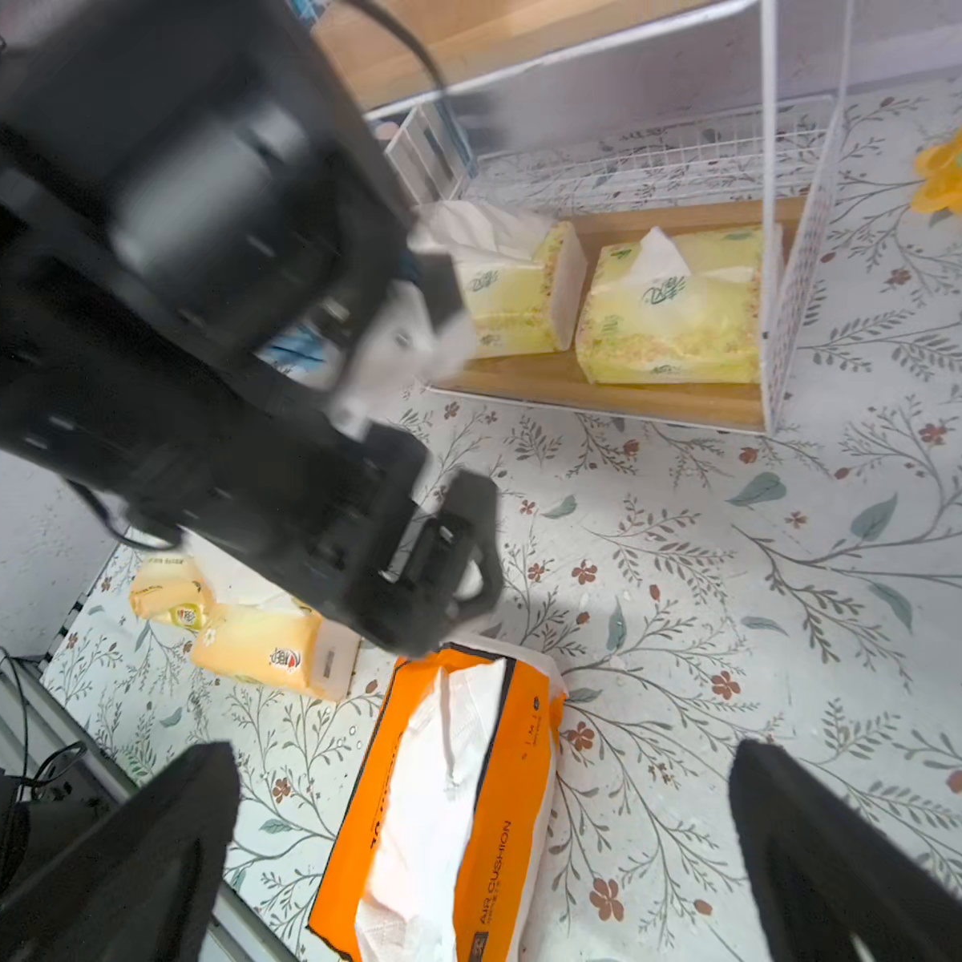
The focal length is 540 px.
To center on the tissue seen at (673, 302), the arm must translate right.
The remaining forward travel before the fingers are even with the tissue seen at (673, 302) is 30.0 cm.
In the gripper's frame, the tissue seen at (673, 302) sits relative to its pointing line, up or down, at 2.3 cm up.
